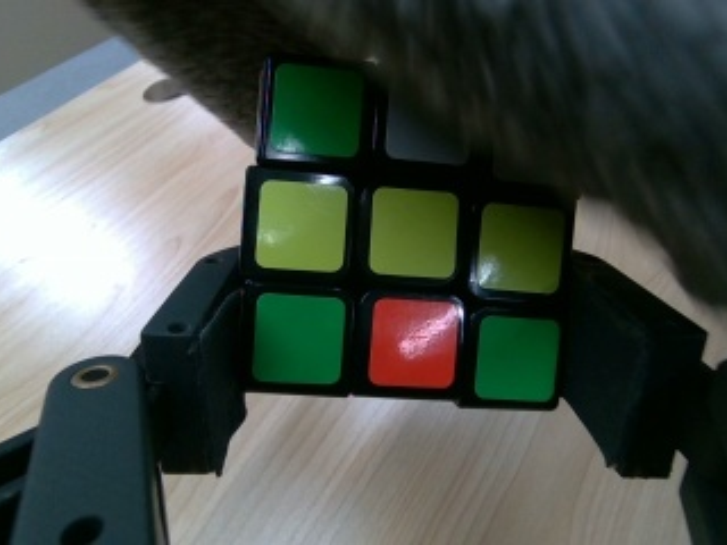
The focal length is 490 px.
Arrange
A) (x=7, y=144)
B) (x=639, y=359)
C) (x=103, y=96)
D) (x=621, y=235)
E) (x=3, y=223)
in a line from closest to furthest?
(x=639, y=359), (x=621, y=235), (x=3, y=223), (x=7, y=144), (x=103, y=96)

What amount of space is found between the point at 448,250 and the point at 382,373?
26 millimetres

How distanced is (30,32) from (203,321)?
163.4cm

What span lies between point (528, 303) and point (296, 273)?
43 millimetres

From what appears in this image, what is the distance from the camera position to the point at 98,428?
2.32 inches

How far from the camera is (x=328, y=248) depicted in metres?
0.090

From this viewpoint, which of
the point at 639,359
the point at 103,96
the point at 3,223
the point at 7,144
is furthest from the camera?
the point at 103,96

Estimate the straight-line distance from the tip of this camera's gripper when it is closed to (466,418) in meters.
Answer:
0.099

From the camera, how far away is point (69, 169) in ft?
1.158

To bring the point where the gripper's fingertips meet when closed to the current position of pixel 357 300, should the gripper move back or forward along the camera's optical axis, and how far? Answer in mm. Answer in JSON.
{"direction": "back", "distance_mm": 21}

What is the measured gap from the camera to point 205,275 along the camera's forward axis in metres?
0.090

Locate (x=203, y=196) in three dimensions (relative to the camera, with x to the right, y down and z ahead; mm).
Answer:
(-101, -48, 307)

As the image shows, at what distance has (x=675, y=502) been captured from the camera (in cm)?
16.0

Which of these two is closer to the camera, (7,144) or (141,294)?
(141,294)

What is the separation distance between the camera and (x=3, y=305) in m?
0.262

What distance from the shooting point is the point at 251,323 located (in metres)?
0.089

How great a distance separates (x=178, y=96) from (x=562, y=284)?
402 mm

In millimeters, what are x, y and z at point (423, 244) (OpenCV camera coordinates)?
(11, -5, 91)

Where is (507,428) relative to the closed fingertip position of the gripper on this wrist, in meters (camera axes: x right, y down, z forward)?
(0.047, 0.055, 0.071)

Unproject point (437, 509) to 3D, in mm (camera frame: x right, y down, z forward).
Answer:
(25, 80, 167)

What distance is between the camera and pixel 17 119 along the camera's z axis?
138.7 centimetres

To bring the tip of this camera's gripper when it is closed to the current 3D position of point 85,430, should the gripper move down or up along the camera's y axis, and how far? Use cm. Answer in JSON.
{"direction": "down", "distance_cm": 1.7}

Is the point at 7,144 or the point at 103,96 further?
the point at 103,96

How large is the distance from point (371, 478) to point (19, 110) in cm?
167.0

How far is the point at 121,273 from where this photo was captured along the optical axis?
267 millimetres

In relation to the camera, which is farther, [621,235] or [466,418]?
[621,235]

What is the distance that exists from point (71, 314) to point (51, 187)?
138mm
